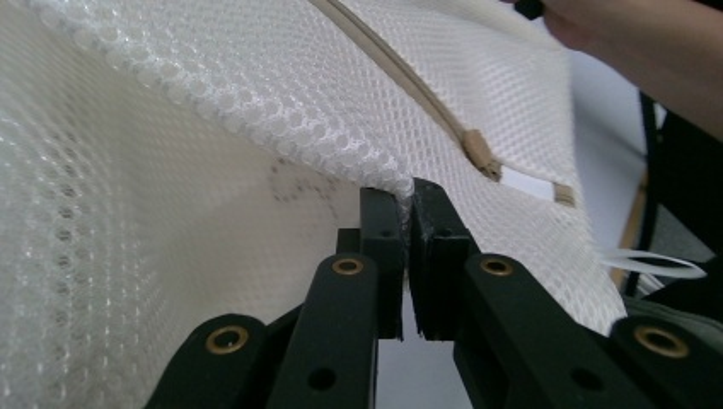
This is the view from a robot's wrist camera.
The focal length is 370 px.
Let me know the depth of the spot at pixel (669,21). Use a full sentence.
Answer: From where the picture was taken, the spot at pixel (669,21) is about 24.9 cm away.
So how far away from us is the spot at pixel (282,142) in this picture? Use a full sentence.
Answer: The image puts the spot at pixel (282,142) at a depth of 10.0 cm.
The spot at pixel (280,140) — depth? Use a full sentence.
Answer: The spot at pixel (280,140) is at a depth of 10.0 cm.
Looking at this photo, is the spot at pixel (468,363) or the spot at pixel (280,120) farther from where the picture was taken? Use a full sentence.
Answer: Between the spot at pixel (468,363) and the spot at pixel (280,120), the greater distance from the camera belongs to the spot at pixel (280,120).
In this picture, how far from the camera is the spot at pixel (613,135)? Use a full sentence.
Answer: The camera is separated from the spot at pixel (613,135) by 33.9 cm.
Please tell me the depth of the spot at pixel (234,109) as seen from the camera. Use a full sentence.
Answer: In camera coordinates, the spot at pixel (234,109) has a depth of 9.6 cm.
